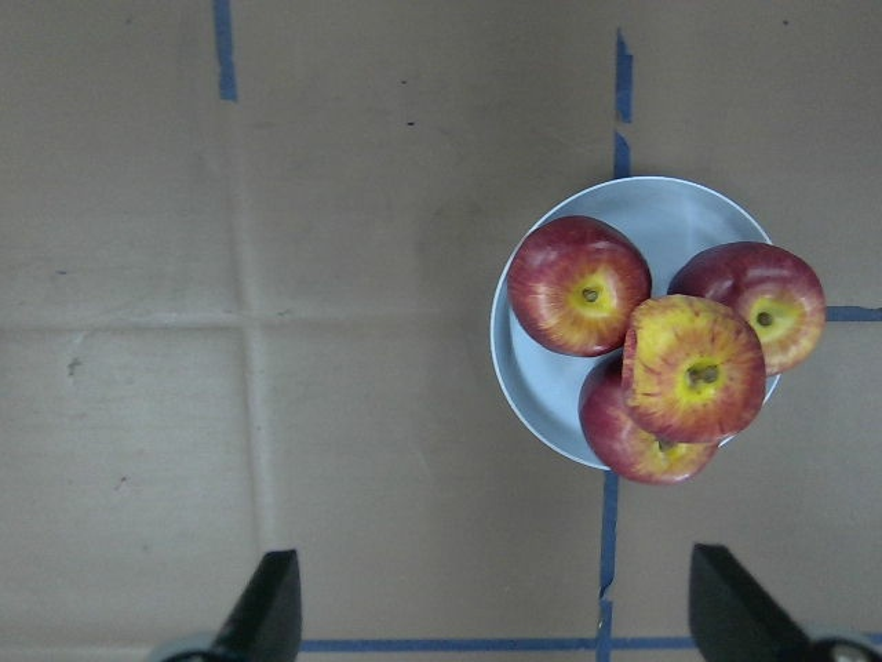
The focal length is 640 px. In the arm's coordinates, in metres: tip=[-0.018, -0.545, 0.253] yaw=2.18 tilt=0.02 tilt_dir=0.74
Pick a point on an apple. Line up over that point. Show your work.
Apple: at (580, 279)
Spot straight below the gripper: (464, 371)
Error right in the picture: about 0.059 m
Error up in the picture: about 0.061 m
Picture right, in the arm's axes = (cos(yaw), sin(yaw)) = (cos(2.18), sin(2.18)) = (-0.572, 0.820)
Picture up, in the arm's axes = (-sin(yaw), cos(yaw)) = (-0.820, -0.572)
Move = error right * picture right + error up * picture up = 0.059 * (-0.572, 0.820) + 0.061 * (-0.820, -0.572) = (-0.084, 0.013) m
New position = tip + move = (-0.018, -0.545) + (-0.084, 0.013) = (-0.102, -0.532) m
Distance to move = sqrt((-0.084)^2 + 0.013^2) = 0.085 m
Lined up before moving (within 0.02 m)? 0.085 >= 0.02, so no
